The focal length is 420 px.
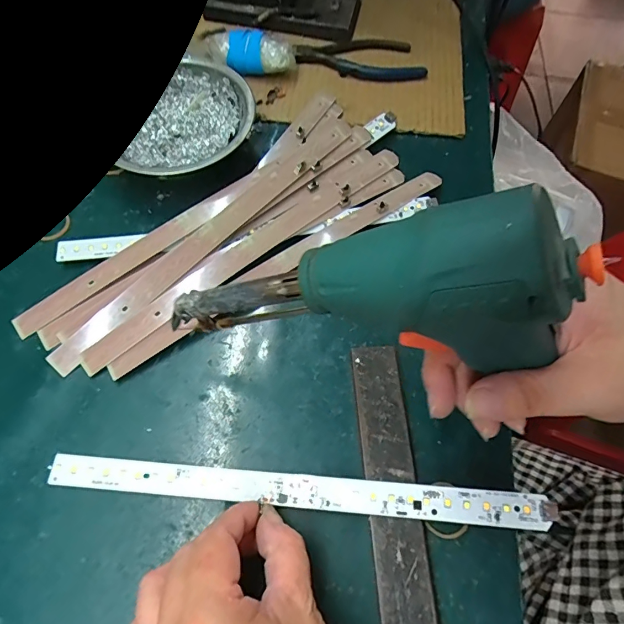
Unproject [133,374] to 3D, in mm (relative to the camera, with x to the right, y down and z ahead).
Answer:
(-119, 42, 283)

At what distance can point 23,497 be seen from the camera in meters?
0.251

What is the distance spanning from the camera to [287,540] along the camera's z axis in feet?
0.700

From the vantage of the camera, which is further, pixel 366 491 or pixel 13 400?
pixel 13 400

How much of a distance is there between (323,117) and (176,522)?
328 millimetres

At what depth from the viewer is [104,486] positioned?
0.830 ft

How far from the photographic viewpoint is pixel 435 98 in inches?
14.98

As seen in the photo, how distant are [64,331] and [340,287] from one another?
226 millimetres

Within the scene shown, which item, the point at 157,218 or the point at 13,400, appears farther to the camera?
the point at 157,218

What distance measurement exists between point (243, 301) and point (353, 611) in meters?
0.181

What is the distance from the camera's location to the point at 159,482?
0.831 feet

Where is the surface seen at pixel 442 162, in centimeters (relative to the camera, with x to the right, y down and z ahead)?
(10.9, -12.5, 35.4)

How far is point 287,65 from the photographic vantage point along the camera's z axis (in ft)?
1.220

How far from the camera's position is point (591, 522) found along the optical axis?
26.3 cm

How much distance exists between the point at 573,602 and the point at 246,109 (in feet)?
1.297

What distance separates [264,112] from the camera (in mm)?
378

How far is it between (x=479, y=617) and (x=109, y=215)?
1.193 feet

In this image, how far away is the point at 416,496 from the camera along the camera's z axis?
23.6cm

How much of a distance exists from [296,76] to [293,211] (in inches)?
6.08

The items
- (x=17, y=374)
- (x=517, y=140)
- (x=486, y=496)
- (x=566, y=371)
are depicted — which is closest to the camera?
(x=566, y=371)

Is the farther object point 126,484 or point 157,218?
point 157,218

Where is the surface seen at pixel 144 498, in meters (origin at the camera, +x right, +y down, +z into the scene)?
(-0.099, 0.110, 0.251)

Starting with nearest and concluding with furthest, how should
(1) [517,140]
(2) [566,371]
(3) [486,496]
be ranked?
(2) [566,371] < (3) [486,496] < (1) [517,140]
